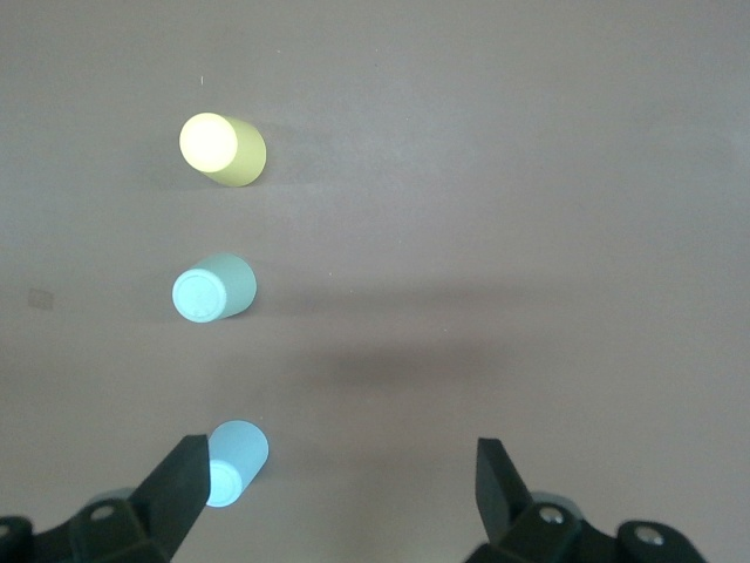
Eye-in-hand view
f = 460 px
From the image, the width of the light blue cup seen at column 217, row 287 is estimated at 6.2 cm.
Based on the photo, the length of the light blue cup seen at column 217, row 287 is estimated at 9.5 cm.
